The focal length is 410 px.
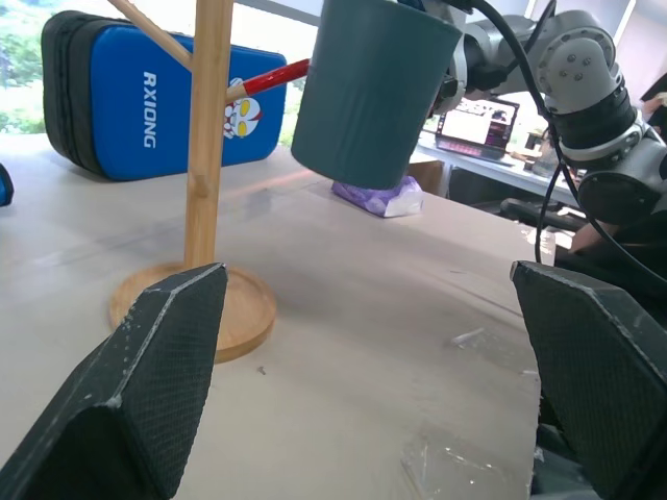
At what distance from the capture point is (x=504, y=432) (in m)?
0.26

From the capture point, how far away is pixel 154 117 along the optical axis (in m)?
0.49

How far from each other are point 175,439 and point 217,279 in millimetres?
33

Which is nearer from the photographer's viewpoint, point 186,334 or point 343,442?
point 186,334

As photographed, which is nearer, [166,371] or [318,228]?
[166,371]

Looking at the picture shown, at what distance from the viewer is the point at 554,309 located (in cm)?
7.9

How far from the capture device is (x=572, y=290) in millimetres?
74

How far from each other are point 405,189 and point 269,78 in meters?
0.38

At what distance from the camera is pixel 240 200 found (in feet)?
1.78

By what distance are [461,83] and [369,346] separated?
0.705 ft

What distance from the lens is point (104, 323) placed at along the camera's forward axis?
11.09 inches

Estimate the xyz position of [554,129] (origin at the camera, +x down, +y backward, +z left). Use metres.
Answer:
(-0.108, -0.364, -0.197)

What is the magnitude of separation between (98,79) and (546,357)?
497 millimetres

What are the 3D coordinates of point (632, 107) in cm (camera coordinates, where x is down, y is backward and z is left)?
(-11.8, -33.5, -24.6)

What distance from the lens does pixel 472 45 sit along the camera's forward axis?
32.5cm

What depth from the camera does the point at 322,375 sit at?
0.28 meters

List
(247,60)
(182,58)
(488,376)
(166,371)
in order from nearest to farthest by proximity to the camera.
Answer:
(166,371) < (182,58) < (488,376) < (247,60)

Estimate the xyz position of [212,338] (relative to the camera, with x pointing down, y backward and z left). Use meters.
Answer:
(0.019, -0.089, 0.026)

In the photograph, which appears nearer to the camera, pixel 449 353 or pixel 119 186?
pixel 449 353

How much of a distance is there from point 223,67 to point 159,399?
223 millimetres

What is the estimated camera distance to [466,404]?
281mm

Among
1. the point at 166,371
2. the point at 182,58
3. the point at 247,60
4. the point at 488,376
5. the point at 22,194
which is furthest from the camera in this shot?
the point at 247,60

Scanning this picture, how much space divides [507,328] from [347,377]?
180mm
